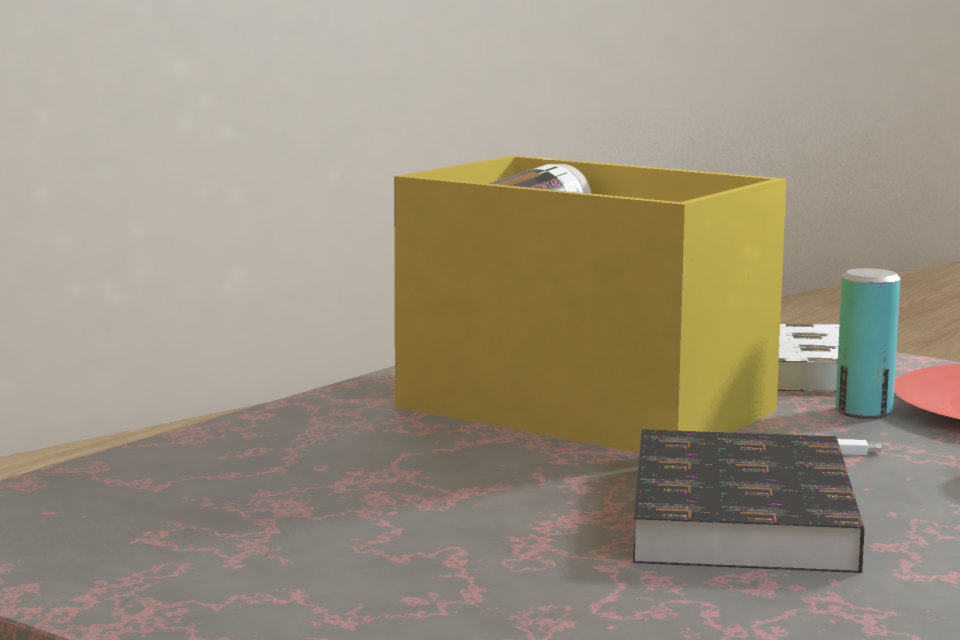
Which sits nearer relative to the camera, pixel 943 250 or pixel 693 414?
pixel 693 414

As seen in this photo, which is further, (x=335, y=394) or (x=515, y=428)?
(x=335, y=394)

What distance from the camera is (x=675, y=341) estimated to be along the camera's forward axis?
1511 millimetres

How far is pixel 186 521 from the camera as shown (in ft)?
4.467

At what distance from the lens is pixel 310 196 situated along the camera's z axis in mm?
4103

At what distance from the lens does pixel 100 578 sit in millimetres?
1240

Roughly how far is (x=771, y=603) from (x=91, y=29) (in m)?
2.760

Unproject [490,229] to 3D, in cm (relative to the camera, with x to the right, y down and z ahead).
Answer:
(0.9, -8.1, 159.7)

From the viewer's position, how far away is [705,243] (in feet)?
5.001

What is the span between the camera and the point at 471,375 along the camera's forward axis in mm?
1637

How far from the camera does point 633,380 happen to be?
1.541 m

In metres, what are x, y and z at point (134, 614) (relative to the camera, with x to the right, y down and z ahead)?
(-0.227, 0.193, 1.175)

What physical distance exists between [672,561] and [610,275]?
1.100 ft

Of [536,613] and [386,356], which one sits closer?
[536,613]

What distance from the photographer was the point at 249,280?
4.024 m

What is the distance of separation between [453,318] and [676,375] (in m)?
0.231

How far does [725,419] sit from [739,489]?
0.268 meters
